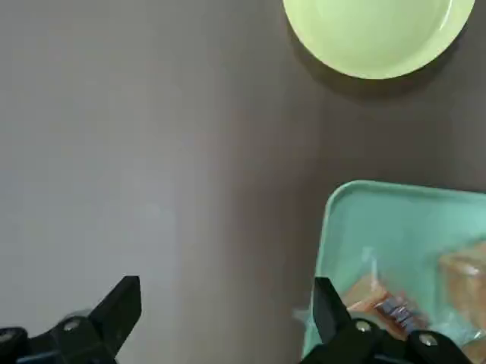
**Question:** Please estimate how far the yellow plate at pixel x=380, y=35 lies ahead of the gripper tips along its pointing axis.
**Answer:** 16.7cm

**Question:** How far left or right should I steer the arm to line up with the yellow plate at pixel x=380, y=35?
**Answer:** Right 14.4cm

**Question:** How far is the yellow plate at pixel x=380, y=35 from the tool's pointing line, up or down, in the wrist camera image?
**Answer:** Up 18.5cm

